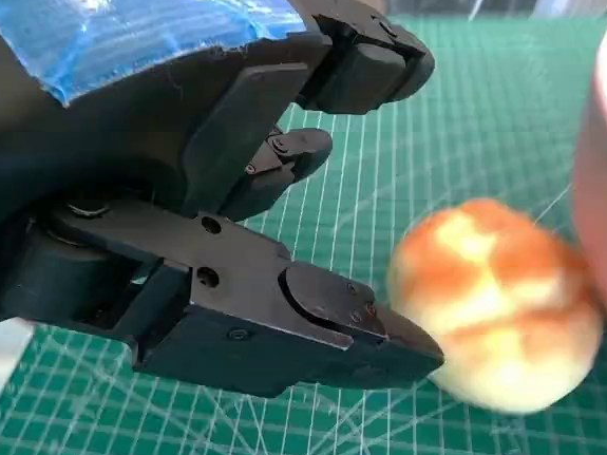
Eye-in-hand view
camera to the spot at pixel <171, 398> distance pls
Approximately 16.7 cm.

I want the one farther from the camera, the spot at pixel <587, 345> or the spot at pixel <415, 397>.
The spot at pixel <415, 397>.

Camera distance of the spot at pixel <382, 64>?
Approximately 10.6 cm.

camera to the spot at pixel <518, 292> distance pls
Approximately 13.5 cm.

